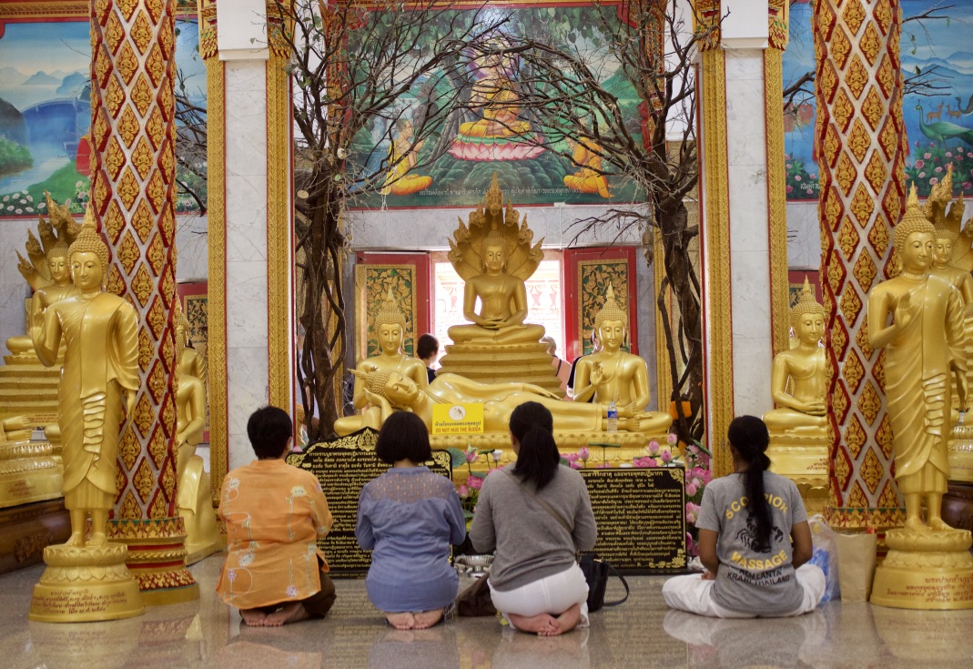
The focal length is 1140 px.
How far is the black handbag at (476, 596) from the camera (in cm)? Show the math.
Edges: (484, 574), (484, 616)
True span ≈ 21.9 cm
Apparent span = 616 − 574 = 42 px
Distance from the camera = focal length × true span ÷ apparent span = 1140 × 21.9 ÷ 42 = 594.4 cm
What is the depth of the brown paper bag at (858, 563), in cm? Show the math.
Edges: (855, 533), (855, 602)
True span ≈ 37.4 cm
Apparent span = 602 − 533 = 69 px
Distance from the camera = focal length × true span ÷ apparent span = 1140 × 37.4 ÷ 69 = 617.9 cm
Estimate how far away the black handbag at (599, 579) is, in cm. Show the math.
Edges: (585, 553), (597, 611)
True span ≈ 30.5 cm
Apparent span = √((597 − 585)² + (611 − 553)²) = 59 px
Distance from the camera = focal length × true span ÷ apparent span = 1140 × 30.5 ÷ 59 = 589.3 cm
